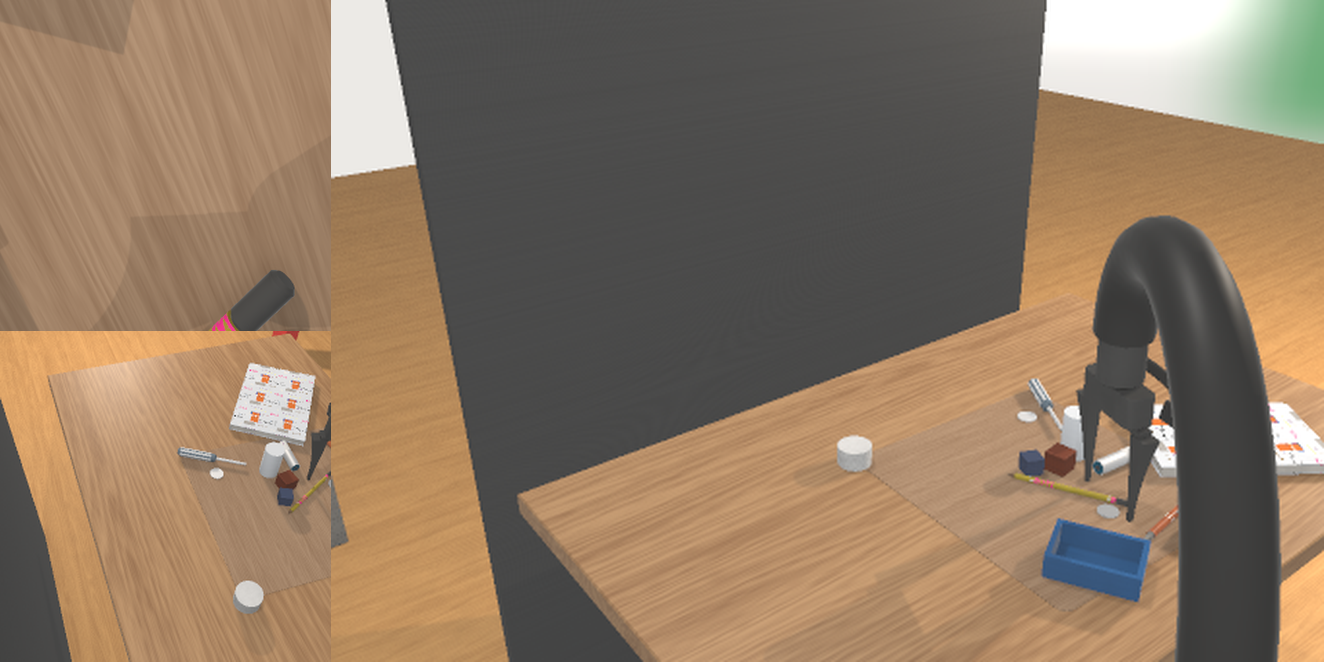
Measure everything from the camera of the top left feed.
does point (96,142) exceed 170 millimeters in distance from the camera No
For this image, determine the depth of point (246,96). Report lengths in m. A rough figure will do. Roughly 0.09 meters from the viewpoint.
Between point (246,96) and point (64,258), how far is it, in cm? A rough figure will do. Around 5 centimeters.
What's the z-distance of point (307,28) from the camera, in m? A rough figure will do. 0.08 meters.
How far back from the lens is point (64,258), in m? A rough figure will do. Roughly 0.11 meters.
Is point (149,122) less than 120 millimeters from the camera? Yes
